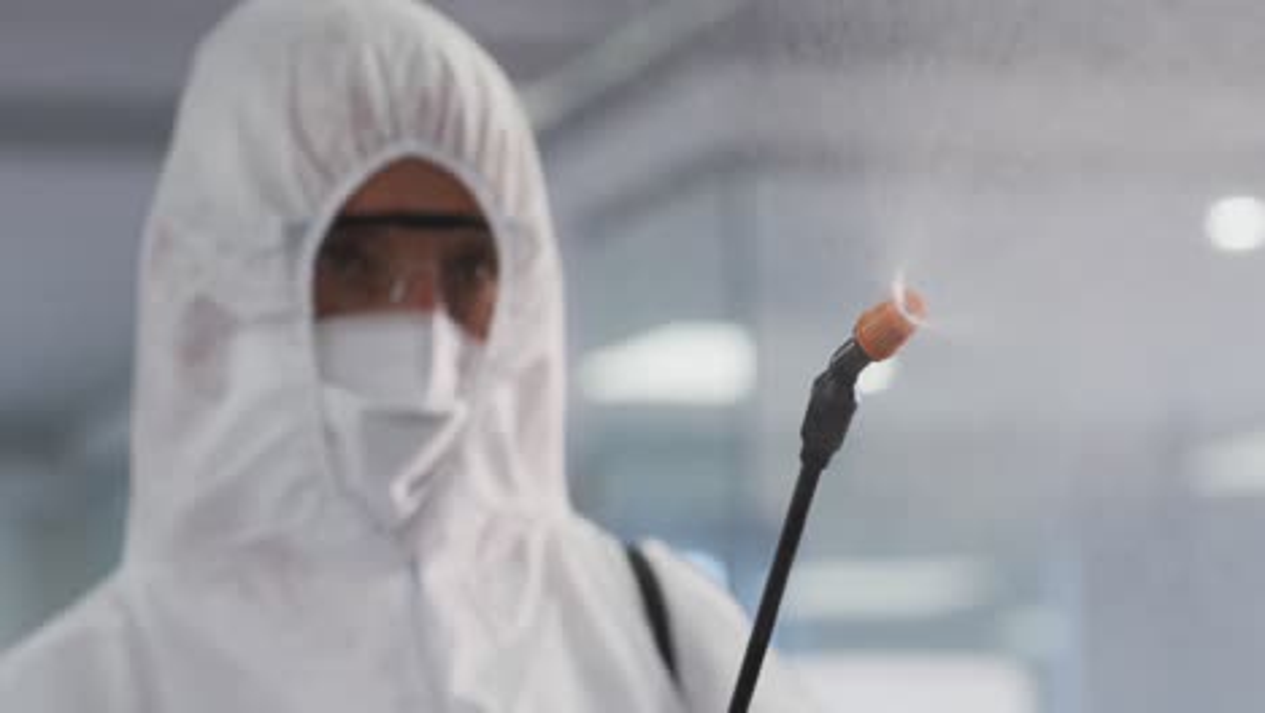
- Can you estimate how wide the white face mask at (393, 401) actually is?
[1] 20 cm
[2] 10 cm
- [2] 10 cm
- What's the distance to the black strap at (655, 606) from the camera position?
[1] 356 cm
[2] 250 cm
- [2] 250 cm
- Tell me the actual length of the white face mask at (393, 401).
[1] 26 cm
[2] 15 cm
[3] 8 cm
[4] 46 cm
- [2] 15 cm
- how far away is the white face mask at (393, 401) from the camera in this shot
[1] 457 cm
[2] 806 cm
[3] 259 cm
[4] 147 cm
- [3] 259 cm
